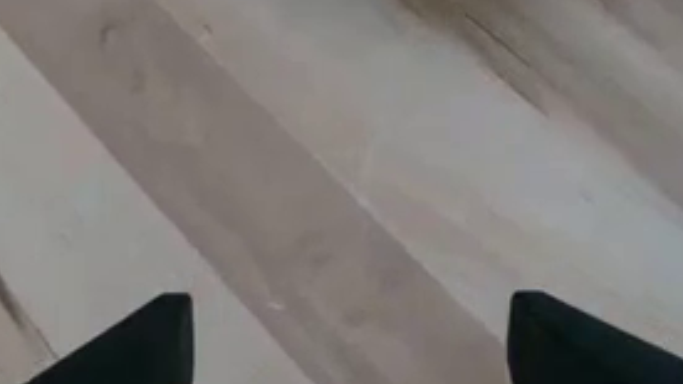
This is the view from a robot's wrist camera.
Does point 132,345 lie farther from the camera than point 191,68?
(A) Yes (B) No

B

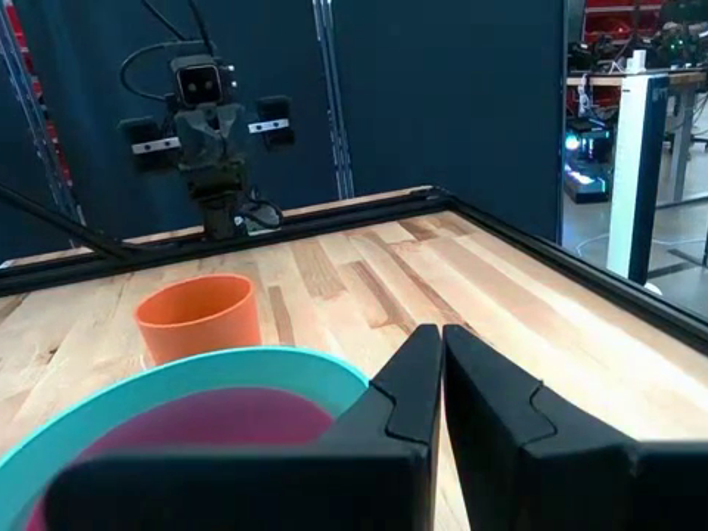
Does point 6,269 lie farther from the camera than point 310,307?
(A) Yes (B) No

A

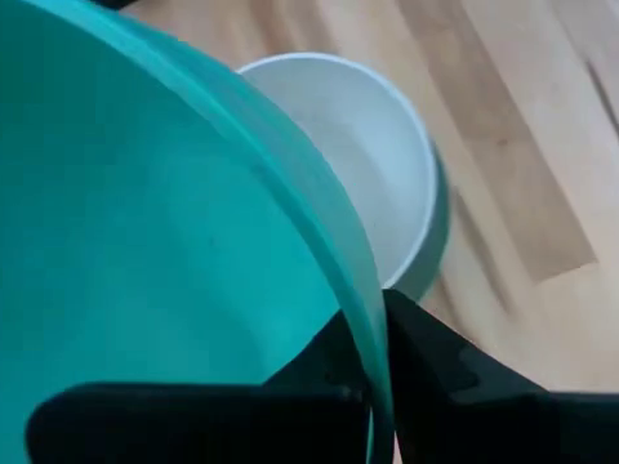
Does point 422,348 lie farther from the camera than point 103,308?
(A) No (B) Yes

A

